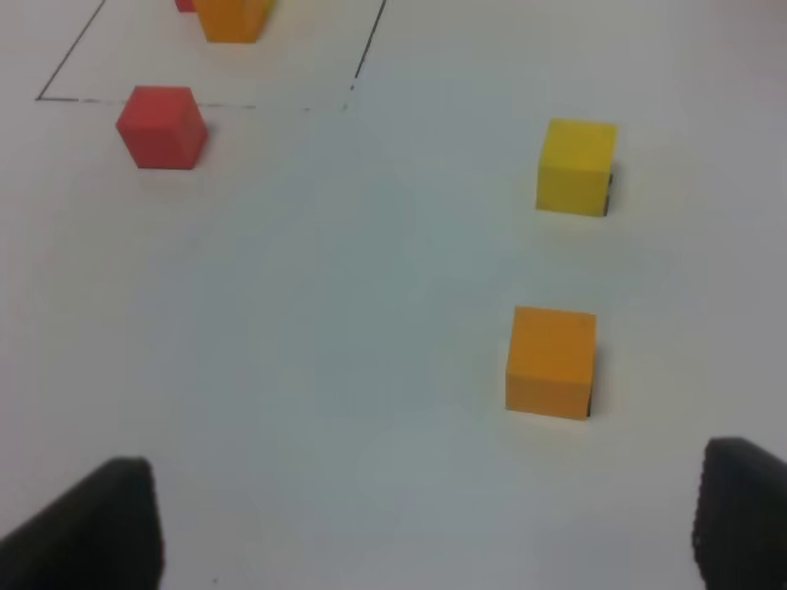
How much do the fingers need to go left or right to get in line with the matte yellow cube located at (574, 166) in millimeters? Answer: Estimate: 100 mm right.
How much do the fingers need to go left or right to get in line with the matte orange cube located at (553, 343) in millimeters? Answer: Estimate: 73 mm right.
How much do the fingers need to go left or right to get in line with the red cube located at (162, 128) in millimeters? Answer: Estimate: 143 mm left.
